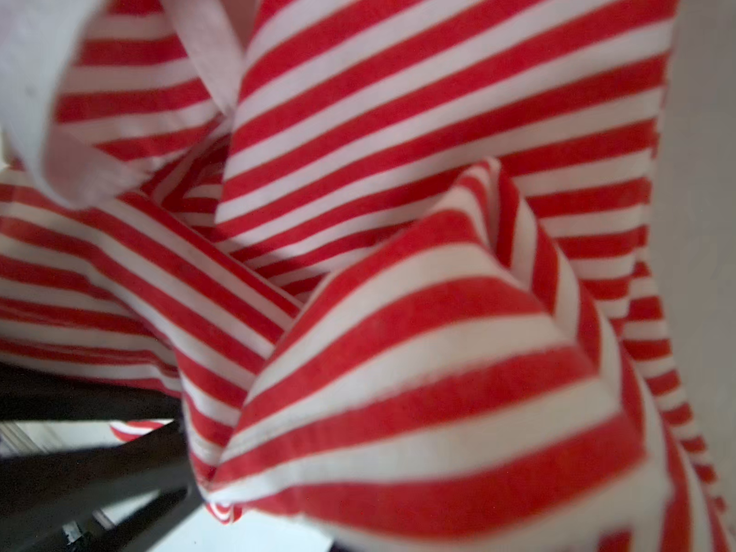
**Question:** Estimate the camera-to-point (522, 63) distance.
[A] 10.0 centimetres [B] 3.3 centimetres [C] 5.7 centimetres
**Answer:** C

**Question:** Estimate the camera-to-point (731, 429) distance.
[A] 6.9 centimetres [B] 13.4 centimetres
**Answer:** A

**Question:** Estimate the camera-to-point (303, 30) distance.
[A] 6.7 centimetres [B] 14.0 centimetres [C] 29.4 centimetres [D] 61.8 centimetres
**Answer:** A

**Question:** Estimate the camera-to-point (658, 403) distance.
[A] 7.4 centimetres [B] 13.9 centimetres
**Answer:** A

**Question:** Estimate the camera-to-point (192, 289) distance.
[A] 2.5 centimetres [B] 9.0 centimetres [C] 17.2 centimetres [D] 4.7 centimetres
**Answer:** B

